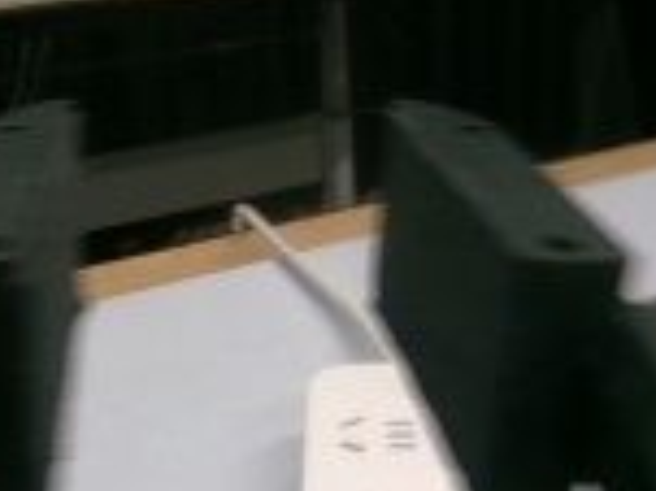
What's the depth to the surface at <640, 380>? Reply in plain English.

The z-distance from the camera to the surface at <640, 380> is 7.9 centimetres.

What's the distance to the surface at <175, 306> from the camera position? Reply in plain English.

In this image, the depth of the surface at <175, 306> is roughly 46.6 centimetres.

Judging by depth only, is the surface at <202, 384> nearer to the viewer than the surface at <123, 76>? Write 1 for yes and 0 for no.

1

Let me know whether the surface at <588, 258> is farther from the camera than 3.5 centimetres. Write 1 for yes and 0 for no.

1

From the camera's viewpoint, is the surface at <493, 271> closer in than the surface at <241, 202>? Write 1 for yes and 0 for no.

1

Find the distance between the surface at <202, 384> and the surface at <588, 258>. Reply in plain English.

The real-world distance between the surface at <202, 384> and the surface at <588, 258> is approximately 32.1 centimetres.

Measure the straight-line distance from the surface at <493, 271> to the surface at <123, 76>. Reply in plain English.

The surface at <493, 271> and the surface at <123, 76> are 219.2 centimetres apart.

